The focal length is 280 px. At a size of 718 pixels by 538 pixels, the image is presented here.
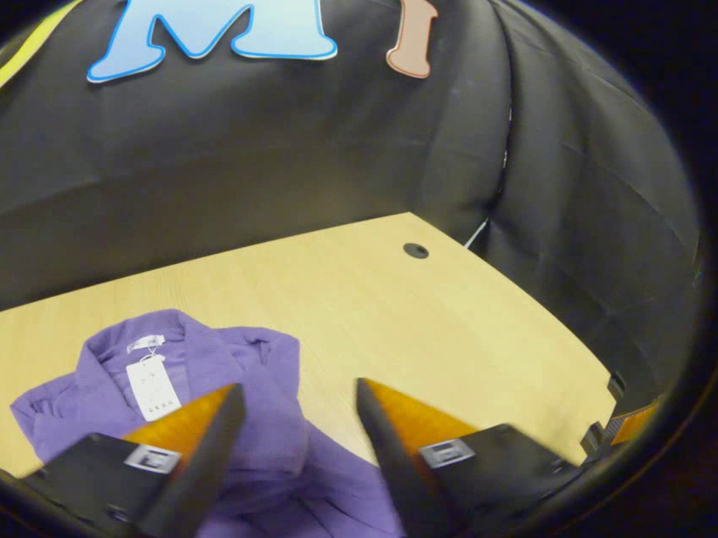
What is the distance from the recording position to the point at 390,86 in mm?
430

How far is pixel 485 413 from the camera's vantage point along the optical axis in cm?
27.3

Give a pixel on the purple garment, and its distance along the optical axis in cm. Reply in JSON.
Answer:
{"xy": [212, 382], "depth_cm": 22.4}

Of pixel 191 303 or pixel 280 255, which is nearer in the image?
pixel 191 303

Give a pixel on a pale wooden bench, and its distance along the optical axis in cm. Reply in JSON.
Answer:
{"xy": [433, 331], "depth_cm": 37.1}

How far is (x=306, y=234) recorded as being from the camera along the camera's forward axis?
51.9cm

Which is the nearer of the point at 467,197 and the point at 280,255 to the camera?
the point at 280,255

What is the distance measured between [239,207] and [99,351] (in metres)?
0.355

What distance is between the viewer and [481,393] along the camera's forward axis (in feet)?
0.977

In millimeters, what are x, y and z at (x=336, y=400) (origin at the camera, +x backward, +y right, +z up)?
(-263, -17, -161)

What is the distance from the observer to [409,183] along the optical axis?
629 mm

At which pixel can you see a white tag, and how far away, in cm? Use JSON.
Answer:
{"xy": [153, 386], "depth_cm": 20.4}

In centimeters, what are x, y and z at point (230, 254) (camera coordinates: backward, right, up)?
(-43.1, -22.0, 3.0)

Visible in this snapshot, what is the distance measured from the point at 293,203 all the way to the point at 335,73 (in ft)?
0.983

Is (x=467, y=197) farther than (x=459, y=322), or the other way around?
(x=467, y=197)

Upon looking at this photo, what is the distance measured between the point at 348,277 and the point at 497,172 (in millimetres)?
520

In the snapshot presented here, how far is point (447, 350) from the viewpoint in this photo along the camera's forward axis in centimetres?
34.8

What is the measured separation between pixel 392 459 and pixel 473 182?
2.347ft

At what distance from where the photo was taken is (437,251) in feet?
1.805

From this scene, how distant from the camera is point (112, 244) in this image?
32.3 centimetres
